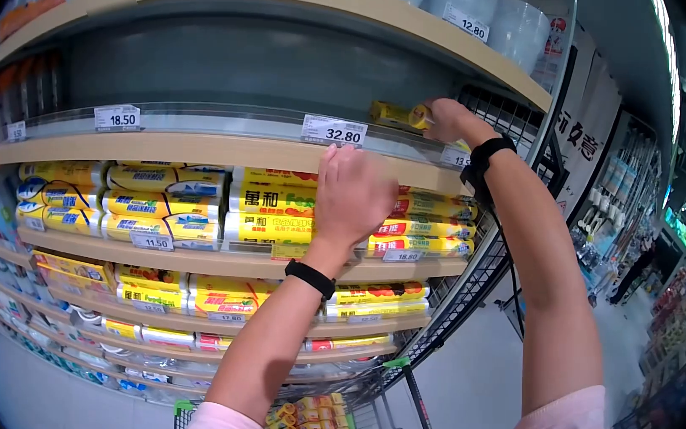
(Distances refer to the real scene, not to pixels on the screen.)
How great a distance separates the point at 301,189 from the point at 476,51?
0.419 metres

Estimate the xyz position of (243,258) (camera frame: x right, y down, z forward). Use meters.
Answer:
(-0.185, 0.082, 0.456)

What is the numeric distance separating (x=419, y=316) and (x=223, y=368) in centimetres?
61.5

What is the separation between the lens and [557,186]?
0.507 meters

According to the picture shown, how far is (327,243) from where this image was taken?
352mm

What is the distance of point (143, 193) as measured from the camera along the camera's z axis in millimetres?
377

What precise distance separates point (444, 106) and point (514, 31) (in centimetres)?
27.8

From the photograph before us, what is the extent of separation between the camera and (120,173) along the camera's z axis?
361 millimetres

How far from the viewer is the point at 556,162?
0.471 metres

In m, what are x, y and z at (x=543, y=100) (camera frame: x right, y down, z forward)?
(0.414, -0.237, 0.381)

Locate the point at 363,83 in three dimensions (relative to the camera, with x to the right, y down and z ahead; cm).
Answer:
(5.5, -35.2, 63.8)

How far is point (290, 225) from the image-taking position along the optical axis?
0.442 m

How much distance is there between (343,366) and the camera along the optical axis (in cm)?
92.2

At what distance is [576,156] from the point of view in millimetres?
1234

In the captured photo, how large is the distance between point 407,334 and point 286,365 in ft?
2.360

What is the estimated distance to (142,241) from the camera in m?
0.378
